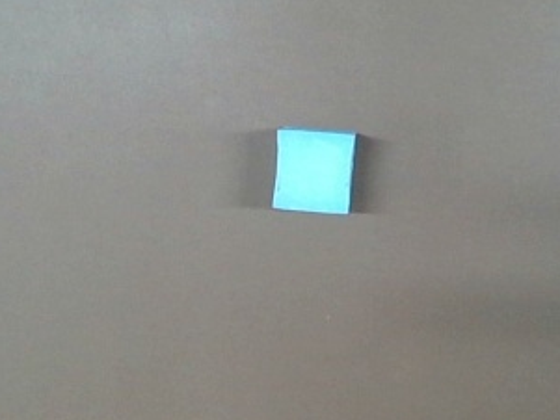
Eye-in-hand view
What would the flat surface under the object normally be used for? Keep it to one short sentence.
A flat surface like this is normally used for resting things on.

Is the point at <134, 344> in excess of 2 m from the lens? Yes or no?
No

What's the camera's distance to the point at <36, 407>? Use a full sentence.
The photo places the point at <36, 407> at a depth of 0.666 m.

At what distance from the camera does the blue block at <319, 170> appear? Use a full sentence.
From the viewpoint of this photo, the blue block at <319, 170> is 0.594 m away.

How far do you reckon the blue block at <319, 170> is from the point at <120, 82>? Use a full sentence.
The actual distance between the blue block at <319, 170> and the point at <120, 82> is close to 0.186 m.

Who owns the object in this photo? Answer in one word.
Unknown

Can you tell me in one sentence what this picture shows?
A single bright light-blue, square-looking object sits on a plain brownish-grey surface.

